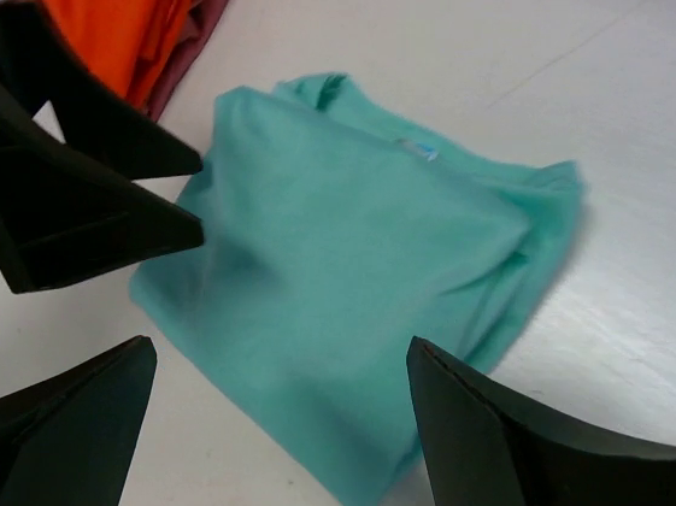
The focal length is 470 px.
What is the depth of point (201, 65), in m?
0.412
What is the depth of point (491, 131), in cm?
27.3
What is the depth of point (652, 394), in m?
0.215
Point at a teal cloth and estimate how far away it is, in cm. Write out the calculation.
Pixel: (363, 234)
Edge pixels: (213, 135), (494, 365)
Span in the image = √((494 - 213)² + (365 - 135)²) = 363 px
True span ≈ 22.9 cm
Distance from the camera = focal length × true span / span in the image = 470 × 22.9 / 363 = 29.7 cm
